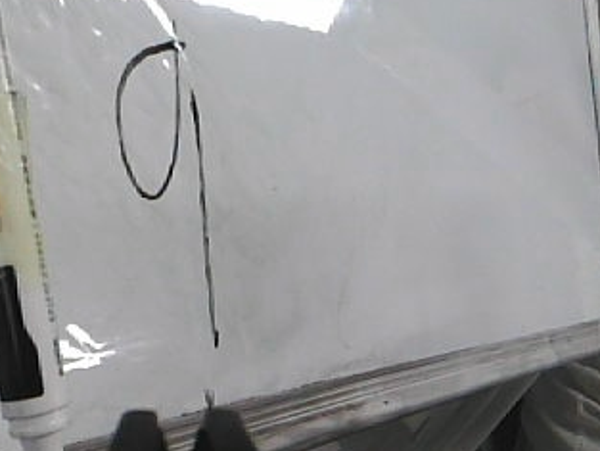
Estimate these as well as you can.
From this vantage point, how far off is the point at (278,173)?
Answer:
Looking through the camera, the point at (278,173) is about 0.314 meters away.
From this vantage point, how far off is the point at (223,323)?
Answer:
Looking through the camera, the point at (223,323) is about 0.281 meters away.
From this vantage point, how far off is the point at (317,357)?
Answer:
Looking through the camera, the point at (317,357) is about 0.321 meters away.
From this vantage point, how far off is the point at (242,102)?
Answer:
Looking through the camera, the point at (242,102) is about 0.303 meters away.
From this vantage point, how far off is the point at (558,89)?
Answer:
Looking through the camera, the point at (558,89) is about 0.572 meters away.
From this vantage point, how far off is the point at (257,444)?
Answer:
Looking through the camera, the point at (257,444) is about 0.289 meters away.
